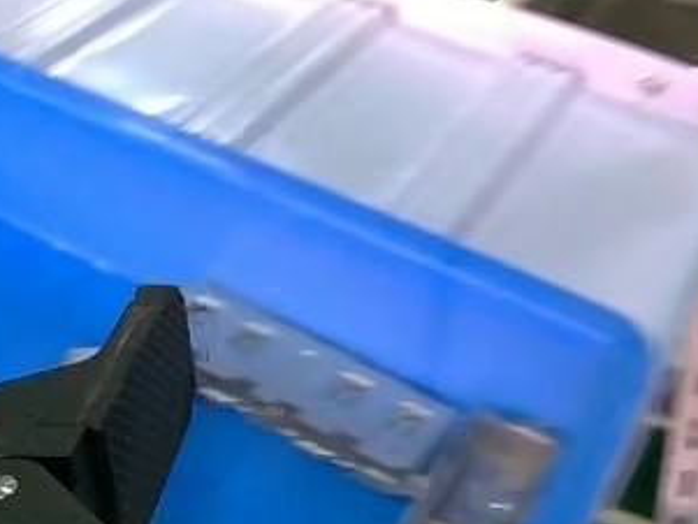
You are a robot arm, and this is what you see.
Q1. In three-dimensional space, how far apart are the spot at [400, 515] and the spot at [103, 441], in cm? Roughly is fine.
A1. 21 centimeters or so.

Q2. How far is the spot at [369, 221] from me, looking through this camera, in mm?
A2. Roughly 329 millimeters from the viewpoint.

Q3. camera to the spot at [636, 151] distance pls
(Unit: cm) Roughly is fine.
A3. The camera is 48 centimeters from the spot at [636, 151].

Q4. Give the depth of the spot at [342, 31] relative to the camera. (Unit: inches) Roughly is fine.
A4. I'd say 22 inches.

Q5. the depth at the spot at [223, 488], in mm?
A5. Around 332 millimeters.

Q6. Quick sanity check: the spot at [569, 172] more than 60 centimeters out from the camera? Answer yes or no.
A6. No.

